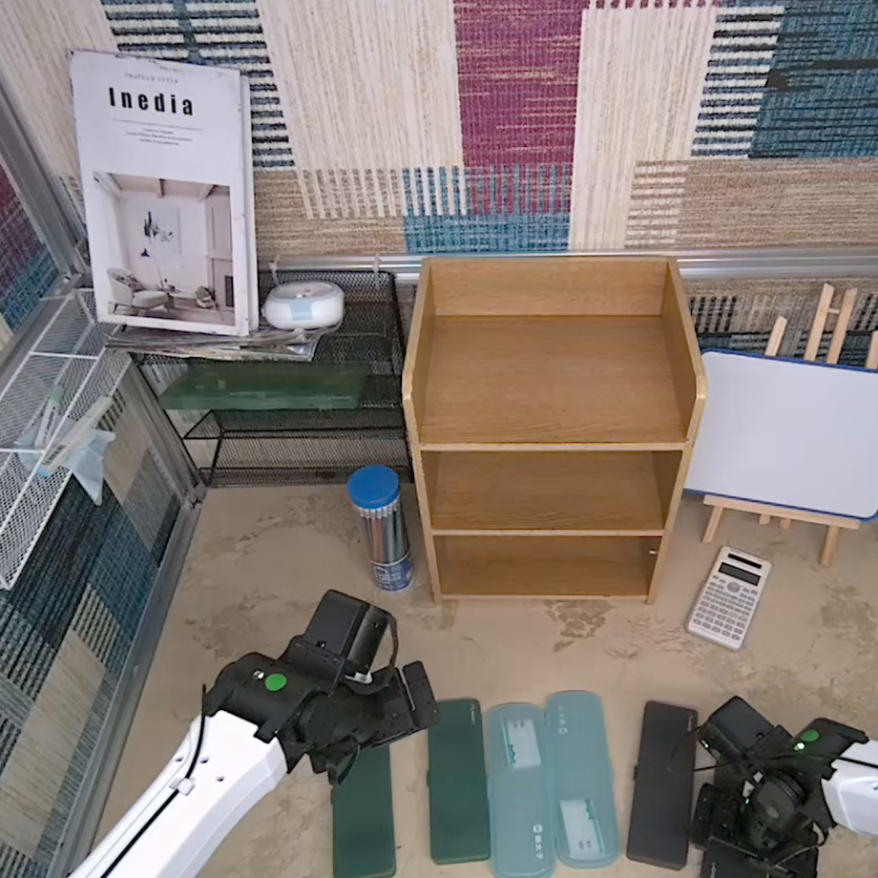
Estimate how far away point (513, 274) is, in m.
0.93
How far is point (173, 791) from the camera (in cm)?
46.8
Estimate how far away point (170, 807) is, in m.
0.46
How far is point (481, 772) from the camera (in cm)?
90.3
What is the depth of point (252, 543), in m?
1.15
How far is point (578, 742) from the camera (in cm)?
92.4
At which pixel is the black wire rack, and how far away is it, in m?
(345, 410), 0.959 m
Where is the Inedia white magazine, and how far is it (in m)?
(172, 187), 0.793 m
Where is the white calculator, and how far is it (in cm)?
(726, 608), 104.2 cm
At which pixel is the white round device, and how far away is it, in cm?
(288, 305), 87.8 cm
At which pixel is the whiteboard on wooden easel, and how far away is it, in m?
(817, 439), 1.011 m
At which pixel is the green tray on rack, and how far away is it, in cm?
(203, 386), 100.8 cm
